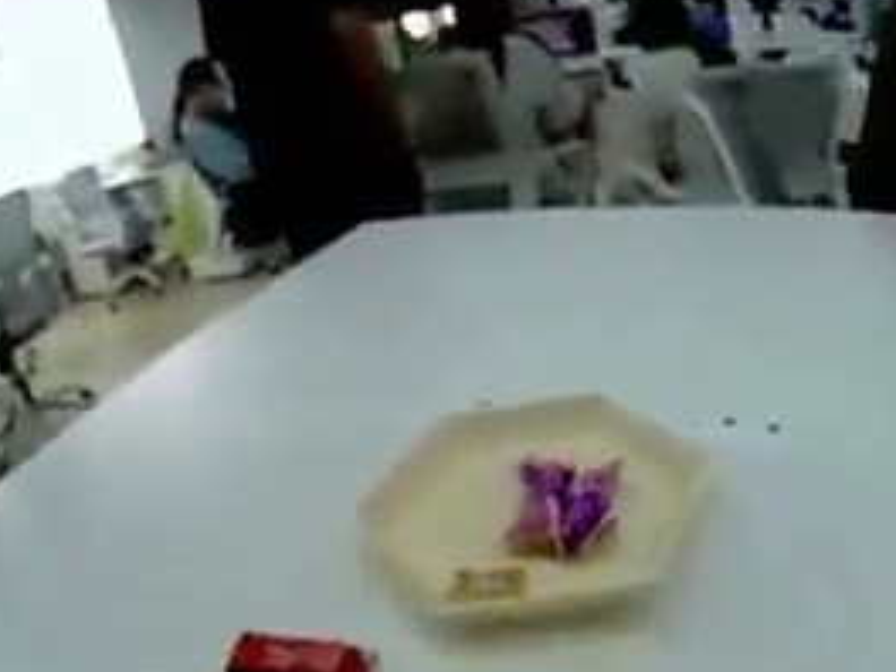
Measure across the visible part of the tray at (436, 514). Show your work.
Physical span ≈ 21.6 cm
Edge pixels: (363, 538), (708, 483)
Apparent span = sqrt((708 - 363)^2 + (538 - 483)^2) = 349 px
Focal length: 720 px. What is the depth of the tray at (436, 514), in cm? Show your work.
Distance = focal length * physical span / apparent span = 720 * 21.6 / 349 = 44.6 cm
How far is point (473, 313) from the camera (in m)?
0.772
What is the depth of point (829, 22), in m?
4.392
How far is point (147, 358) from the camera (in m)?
3.223
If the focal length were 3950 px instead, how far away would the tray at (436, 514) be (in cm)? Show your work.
Distance = focal length * physical span / apparent span = 3950 * 21.6 / 349 = 244.5 cm
